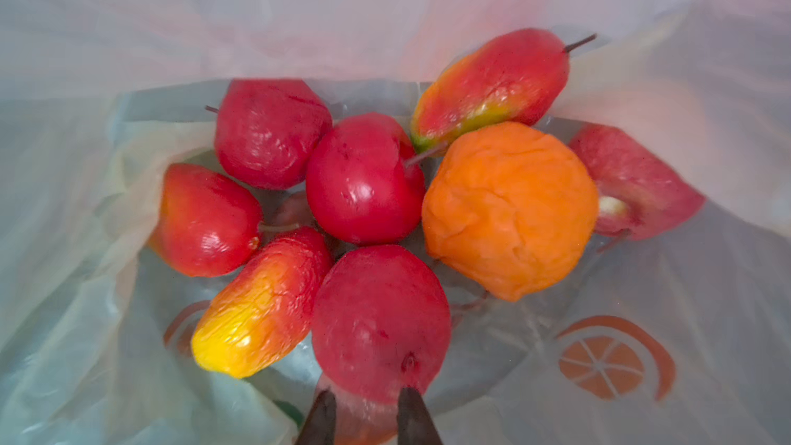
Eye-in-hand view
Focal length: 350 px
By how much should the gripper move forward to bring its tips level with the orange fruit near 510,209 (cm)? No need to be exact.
5
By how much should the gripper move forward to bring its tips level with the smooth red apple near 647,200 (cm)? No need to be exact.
8
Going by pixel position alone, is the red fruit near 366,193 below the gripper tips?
no
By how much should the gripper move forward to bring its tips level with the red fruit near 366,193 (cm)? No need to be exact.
8
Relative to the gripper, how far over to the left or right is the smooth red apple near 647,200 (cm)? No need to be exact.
12 right
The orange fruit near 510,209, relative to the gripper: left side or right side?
right
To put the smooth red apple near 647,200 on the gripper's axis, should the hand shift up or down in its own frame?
up
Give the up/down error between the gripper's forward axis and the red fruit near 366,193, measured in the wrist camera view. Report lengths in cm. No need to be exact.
2 up
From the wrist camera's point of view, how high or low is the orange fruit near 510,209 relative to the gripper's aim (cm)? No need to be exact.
3 up
